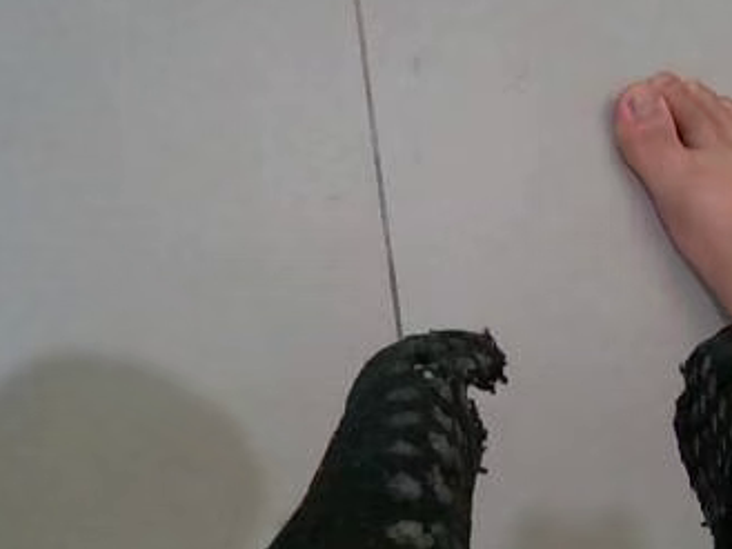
From where this photo was taken, how far away is the point at x=541, y=521 (cm)? Leave out the unit. 44.4
How far back from the lens is the point at x=12, y=118 (cm)? Leave out the unit. 42.9
In terms of distance to the camera, which is greater: the point at x=557, y=221 or the point at x=65, y=503? point at x=557, y=221
Guess how far the point at x=310, y=130 is from the lens. (in cm) Leave out the unit. 46.0
I want to know how far the point at x=637, y=303 is from the camera. (in cm) Leave out the unit. 48.0
